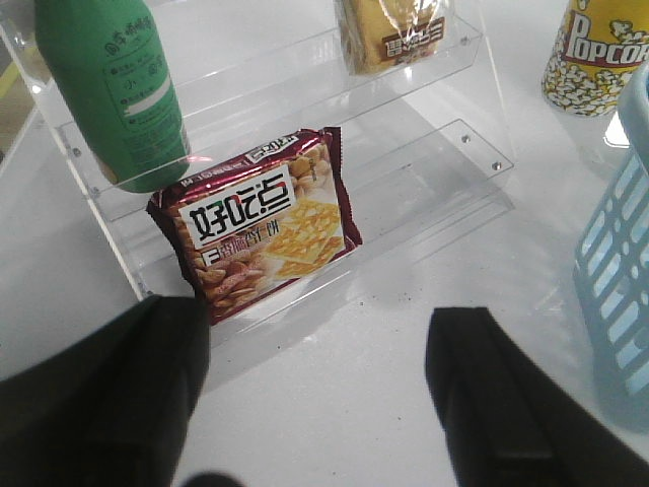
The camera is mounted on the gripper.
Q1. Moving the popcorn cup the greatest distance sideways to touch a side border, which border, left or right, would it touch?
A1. Left.

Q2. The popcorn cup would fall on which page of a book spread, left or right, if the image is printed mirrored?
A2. Left.

